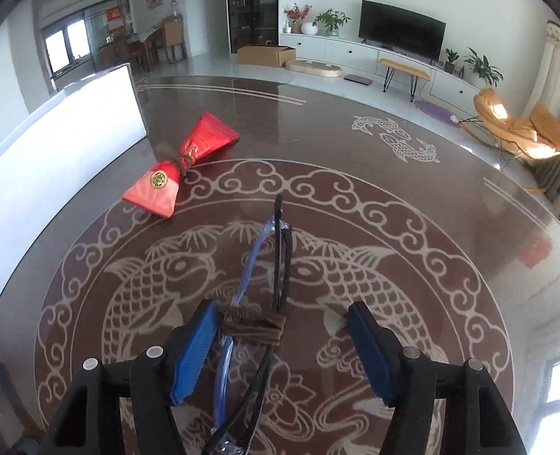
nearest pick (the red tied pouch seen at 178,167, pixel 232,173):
red tied pouch seen at 178,167
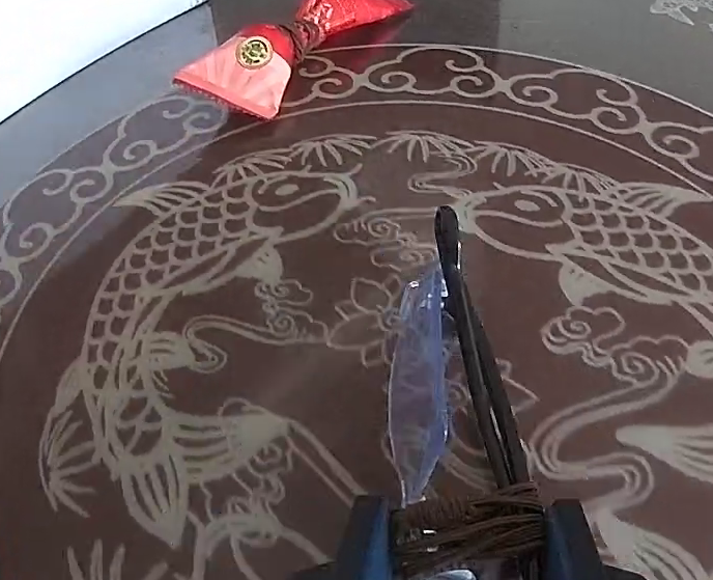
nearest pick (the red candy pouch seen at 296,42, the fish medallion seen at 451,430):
fish medallion
